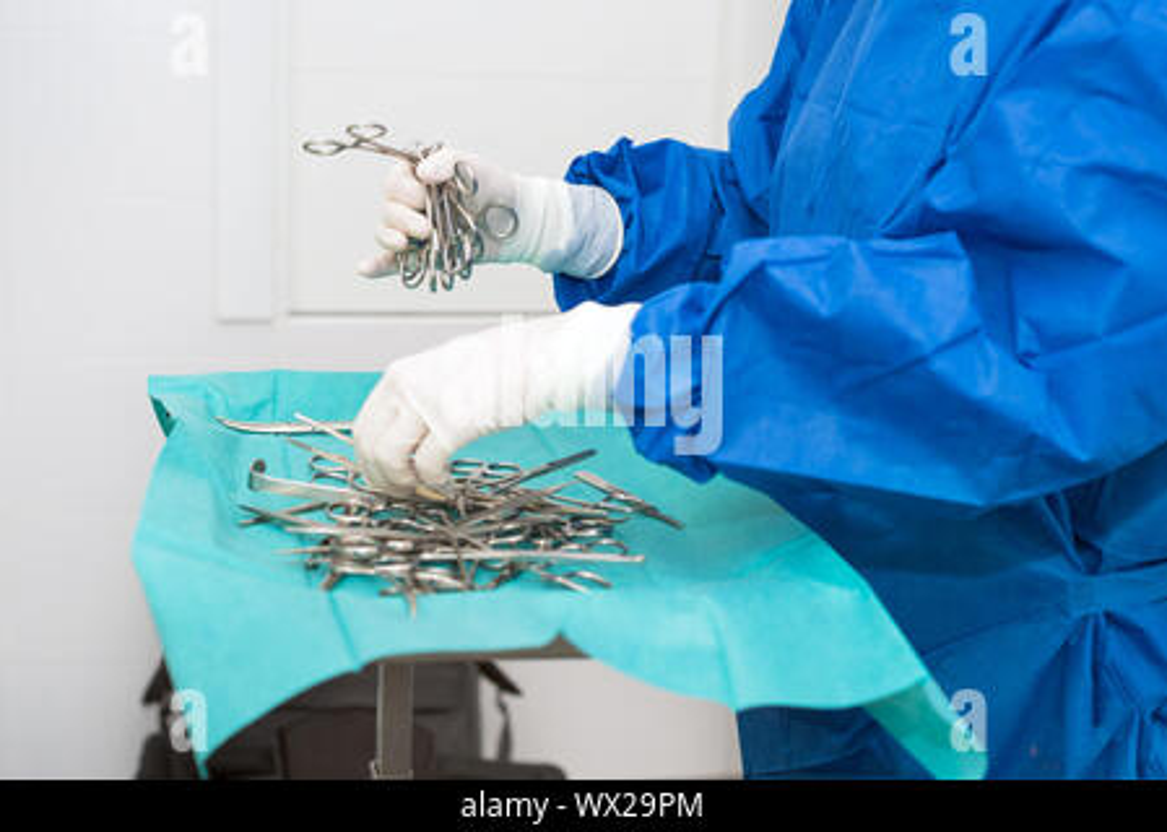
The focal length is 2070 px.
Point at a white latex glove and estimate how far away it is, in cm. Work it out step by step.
Position in the image: (487, 391)
Edge pixels: (357, 448), (638, 308)
Span in the image = sqrt((638 - 357)^2 + (448 - 308)^2) = 314 px
Physical span: about 20.3 cm
Depth = focal length * physical span / span in the image = 2070 * 20.3 / 314 = 133.8 cm
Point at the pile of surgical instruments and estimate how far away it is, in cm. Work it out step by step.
Position in the image: (443, 523)
Edge pixels: (245, 508), (677, 523)
Span in the image = sqrt((677 - 245)^2 + (523 - 508)^2) = 432 px
Physical span: about 28.3 cm
Depth = focal length * physical span / span in the image = 2070 * 28.3 / 432 = 135.6 cm
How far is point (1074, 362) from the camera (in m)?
1.288
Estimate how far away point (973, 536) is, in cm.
144.4
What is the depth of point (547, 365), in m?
1.331
